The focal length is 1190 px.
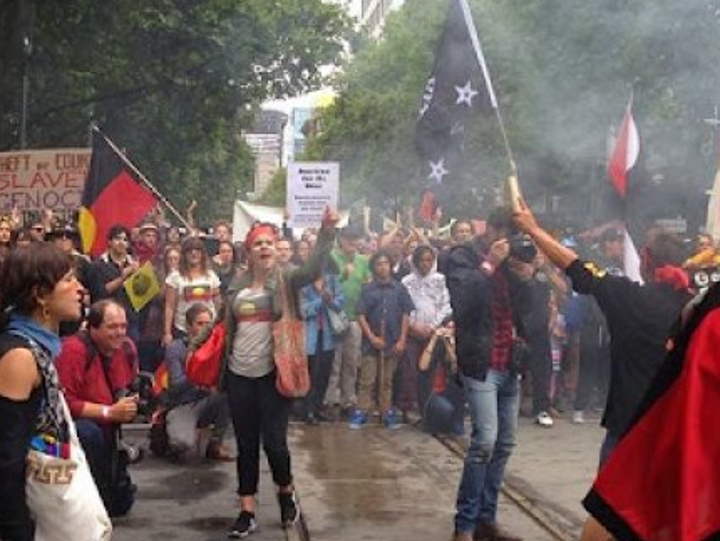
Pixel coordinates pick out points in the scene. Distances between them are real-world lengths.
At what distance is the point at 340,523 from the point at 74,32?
1533cm

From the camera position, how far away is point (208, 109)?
2455cm

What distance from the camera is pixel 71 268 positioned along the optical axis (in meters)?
3.80

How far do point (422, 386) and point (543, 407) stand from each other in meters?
1.26

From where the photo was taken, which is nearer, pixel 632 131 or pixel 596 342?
pixel 632 131

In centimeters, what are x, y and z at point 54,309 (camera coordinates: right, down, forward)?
(-93, 12, 371)

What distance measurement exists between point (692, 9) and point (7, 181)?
881cm

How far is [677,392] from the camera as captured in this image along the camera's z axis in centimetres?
221

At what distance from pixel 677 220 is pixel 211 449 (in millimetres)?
13528

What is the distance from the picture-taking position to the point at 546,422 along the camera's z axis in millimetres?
11711

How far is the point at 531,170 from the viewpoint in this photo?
2774cm

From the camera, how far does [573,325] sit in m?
12.3

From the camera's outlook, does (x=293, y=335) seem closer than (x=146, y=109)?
Yes

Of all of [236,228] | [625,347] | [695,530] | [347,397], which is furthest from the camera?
[236,228]

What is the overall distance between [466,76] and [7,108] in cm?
1742

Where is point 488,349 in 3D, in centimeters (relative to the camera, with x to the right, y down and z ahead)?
(70, 43, 649)

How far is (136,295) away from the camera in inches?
448

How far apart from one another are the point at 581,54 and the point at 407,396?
879 cm

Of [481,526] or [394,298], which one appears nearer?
[481,526]

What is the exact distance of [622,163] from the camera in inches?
322

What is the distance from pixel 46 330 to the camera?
371cm

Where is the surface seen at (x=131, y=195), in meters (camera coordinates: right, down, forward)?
(-2.18, -0.72, 11.61)

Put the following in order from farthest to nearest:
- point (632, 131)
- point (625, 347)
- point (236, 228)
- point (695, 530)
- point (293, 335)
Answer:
1. point (236, 228)
2. point (632, 131)
3. point (293, 335)
4. point (625, 347)
5. point (695, 530)
